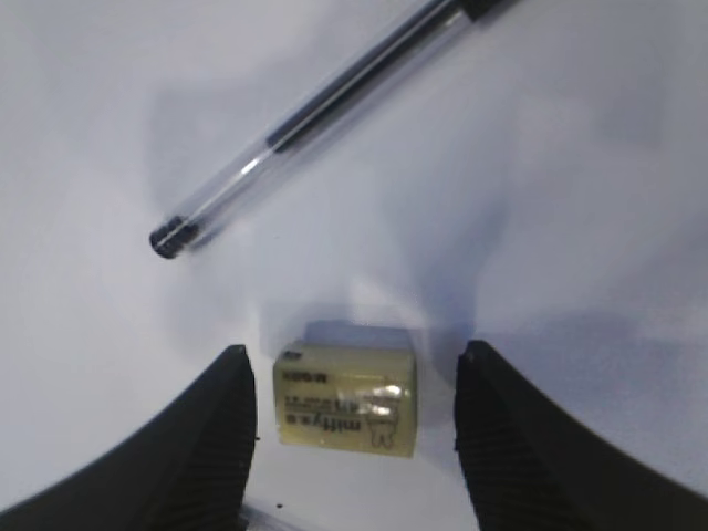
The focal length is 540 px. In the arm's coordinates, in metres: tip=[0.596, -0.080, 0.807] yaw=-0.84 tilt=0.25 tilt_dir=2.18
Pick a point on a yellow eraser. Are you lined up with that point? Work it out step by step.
Yellow eraser: pixel (349, 399)
Where the gripper would land: (351, 358)
Offset right in the picture ~ 0.000 m
Offset up in the picture ~ -0.008 m
Picture right, in the arm's axes = (cos(yaw), sin(yaw)) = (cos(-0.84), sin(-0.84)) = (0.667, -0.745)
Picture up, in the arm's axes = (-sin(yaw), cos(yaw)) = (0.745, 0.667)
Move = offset right * picture right + offset up * picture up = 0.000 * (0.667, -0.745) + (-0.008) * (0.745, 0.667) = (-0.006, -0.005) m
New position = tip + move = (0.596, -0.080) + (-0.006, -0.005) = (0.590, -0.085) m
Length of the move = sqrt((-0.006)**2 + (-0.005)**2) = 0.008 m
Lined up (within 0.02 m)? 0.008 < 0.02, so yes
